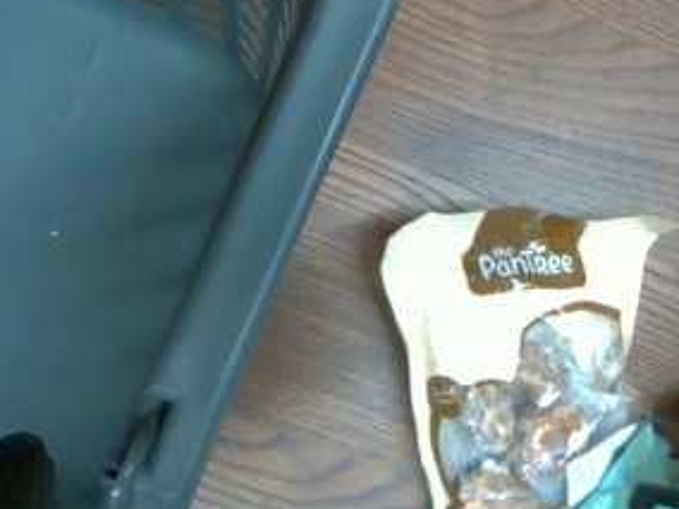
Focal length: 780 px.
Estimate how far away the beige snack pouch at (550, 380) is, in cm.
42.3
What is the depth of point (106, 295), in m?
0.389
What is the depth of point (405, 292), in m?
0.389
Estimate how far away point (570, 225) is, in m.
0.418
